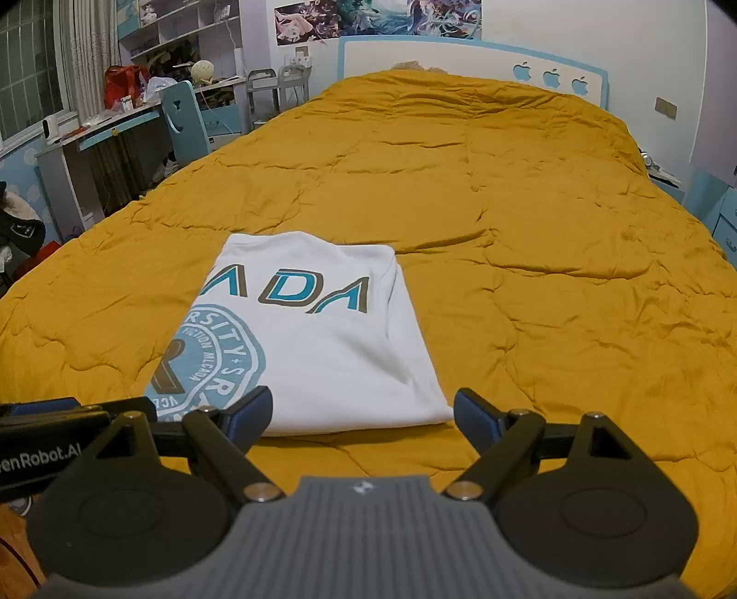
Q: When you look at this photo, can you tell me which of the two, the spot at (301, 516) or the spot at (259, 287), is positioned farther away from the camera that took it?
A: The spot at (259, 287)
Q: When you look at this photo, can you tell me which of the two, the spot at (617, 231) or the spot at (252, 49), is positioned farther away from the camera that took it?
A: The spot at (252, 49)
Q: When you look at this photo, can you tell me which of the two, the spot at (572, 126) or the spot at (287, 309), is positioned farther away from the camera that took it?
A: The spot at (572, 126)
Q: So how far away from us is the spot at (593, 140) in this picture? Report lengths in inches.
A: 45.3 inches
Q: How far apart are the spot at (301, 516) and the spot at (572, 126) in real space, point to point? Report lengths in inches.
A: 68.3 inches
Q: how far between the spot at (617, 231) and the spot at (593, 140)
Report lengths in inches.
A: 37.2 inches
